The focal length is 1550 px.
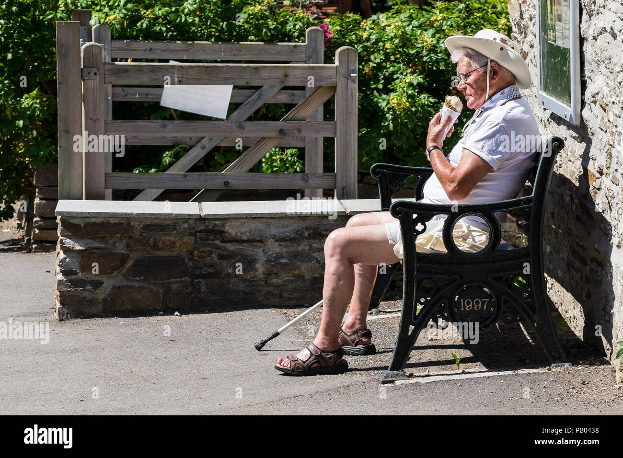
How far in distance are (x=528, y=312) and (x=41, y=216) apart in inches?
286

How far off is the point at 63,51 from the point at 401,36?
4658 millimetres

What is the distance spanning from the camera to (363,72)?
516 inches

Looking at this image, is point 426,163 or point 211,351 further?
point 426,163

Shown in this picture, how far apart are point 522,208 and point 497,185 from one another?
0.63 feet

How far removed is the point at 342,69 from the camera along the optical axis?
376 inches

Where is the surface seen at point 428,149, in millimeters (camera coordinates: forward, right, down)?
(7012, 526, -358)

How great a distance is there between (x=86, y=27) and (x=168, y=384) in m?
6.03

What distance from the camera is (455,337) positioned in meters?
7.91

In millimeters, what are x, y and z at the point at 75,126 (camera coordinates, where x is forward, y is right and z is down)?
(9328, -1414, -614)

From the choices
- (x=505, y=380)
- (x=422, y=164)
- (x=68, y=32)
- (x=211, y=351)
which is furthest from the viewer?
(x=422, y=164)

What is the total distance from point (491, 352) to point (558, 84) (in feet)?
4.42

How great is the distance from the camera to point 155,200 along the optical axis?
13180mm

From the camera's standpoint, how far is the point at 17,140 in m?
13.1

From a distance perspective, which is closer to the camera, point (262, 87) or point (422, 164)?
point (262, 87)

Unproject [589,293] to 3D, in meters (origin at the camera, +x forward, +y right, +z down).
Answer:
(7.11, 1.27, 0.29)

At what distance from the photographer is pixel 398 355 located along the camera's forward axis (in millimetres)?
6617

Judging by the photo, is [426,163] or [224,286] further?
[426,163]

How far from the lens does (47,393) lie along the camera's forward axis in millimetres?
6660

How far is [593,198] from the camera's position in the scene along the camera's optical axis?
6914mm

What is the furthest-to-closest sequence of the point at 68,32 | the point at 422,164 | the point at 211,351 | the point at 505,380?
the point at 422,164, the point at 68,32, the point at 211,351, the point at 505,380

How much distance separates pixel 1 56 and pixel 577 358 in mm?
7256

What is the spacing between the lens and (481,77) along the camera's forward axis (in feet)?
22.7
